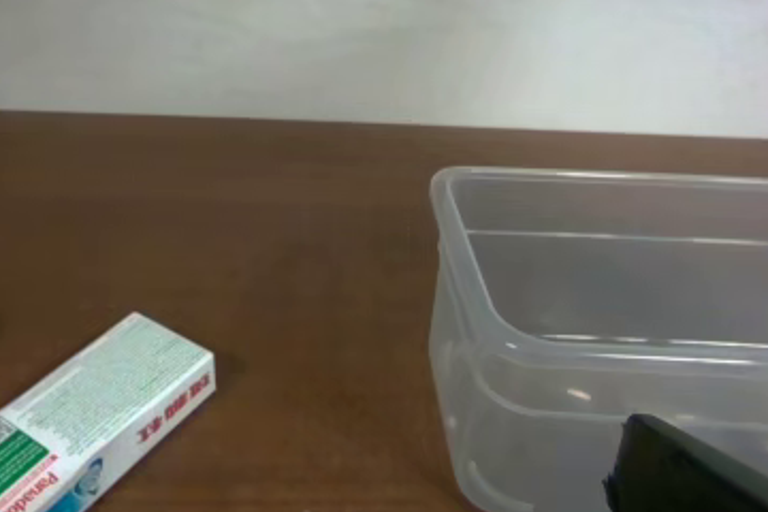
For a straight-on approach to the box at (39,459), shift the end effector 95 mm to the left and 131 mm down.
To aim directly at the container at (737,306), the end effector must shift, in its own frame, down.
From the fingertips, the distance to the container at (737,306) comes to 362 mm.
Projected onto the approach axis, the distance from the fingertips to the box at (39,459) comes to 127 mm.
